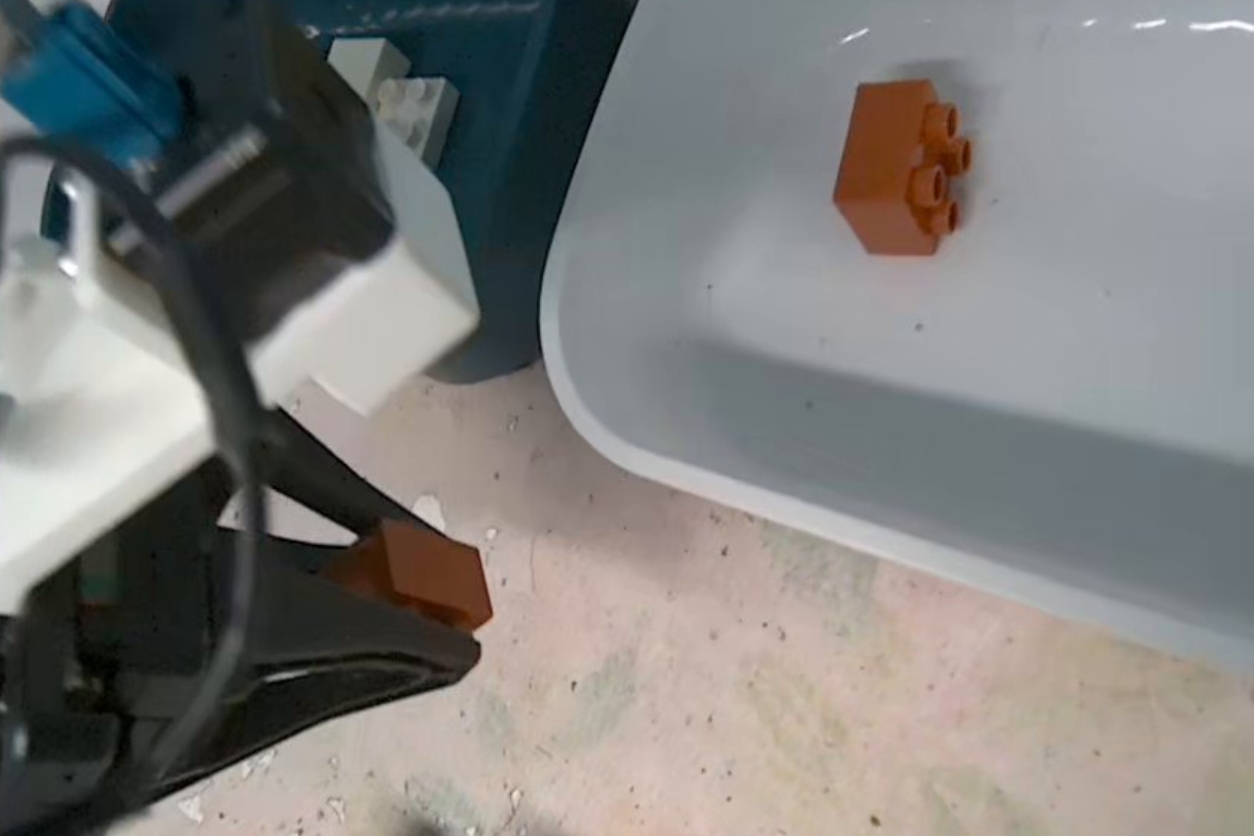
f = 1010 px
**Question:** if the fingers only open to 10mm, is the brown lego located at [906, 153] too wide for them?
(1) Yes (2) No
**Answer:** (1)

**Question:** To place the brown lego located at [906, 153] at the horizontal centre of the image, should we move it left or right?
(1) left (2) right
**Answer:** (1)

